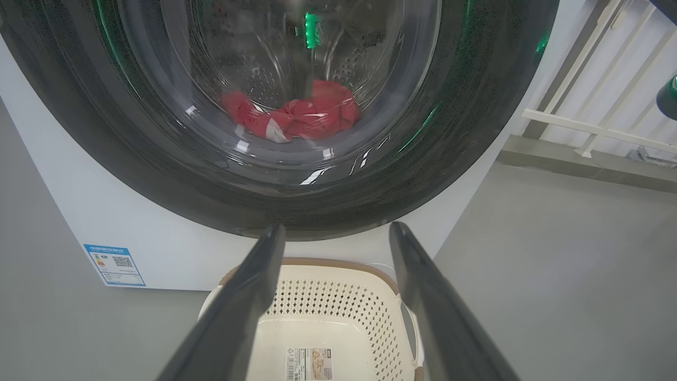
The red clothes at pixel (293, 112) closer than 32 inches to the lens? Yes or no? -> yes
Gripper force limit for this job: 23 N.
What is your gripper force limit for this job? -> 23 N.
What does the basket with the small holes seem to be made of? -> It seems to be made of plastic.
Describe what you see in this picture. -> Your two gripper fingers reach toward a cream basket on a grey floor, in front of a white front-loading washing machine with red fabric visible through its round door.
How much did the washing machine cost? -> Can't tell from the photo.
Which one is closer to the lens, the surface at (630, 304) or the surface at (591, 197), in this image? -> the surface at (630, 304)
